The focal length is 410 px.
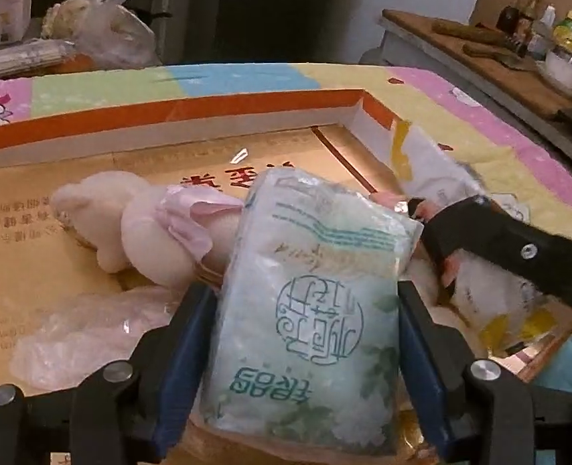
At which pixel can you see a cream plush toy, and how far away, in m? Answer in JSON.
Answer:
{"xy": [128, 219], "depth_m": 0.147}

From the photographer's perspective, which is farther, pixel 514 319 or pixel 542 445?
pixel 514 319

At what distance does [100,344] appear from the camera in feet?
0.363

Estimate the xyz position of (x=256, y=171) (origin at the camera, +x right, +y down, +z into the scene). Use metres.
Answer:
(-0.018, -0.037, 0.250)

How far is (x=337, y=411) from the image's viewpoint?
0.093 m

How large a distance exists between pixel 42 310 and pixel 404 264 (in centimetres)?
14.6

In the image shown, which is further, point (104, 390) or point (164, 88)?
point (164, 88)

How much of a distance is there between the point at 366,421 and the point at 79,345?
84 millimetres

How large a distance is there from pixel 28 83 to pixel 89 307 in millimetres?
273

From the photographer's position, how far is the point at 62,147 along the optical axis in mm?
213

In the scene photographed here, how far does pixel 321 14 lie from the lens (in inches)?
71.20

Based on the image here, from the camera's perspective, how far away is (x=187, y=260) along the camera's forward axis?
0.430 feet

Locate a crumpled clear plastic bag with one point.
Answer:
(81, 333)

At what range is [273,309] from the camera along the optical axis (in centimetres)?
10.2

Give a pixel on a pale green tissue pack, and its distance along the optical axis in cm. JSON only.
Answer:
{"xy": [309, 306], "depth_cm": 10.4}

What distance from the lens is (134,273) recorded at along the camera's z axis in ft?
0.581

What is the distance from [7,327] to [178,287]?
8.6 cm

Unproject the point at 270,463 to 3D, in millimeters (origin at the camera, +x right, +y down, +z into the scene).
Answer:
(-6, 84, 132)

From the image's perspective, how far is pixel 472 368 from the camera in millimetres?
77

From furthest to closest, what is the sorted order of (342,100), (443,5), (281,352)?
(443,5), (342,100), (281,352)
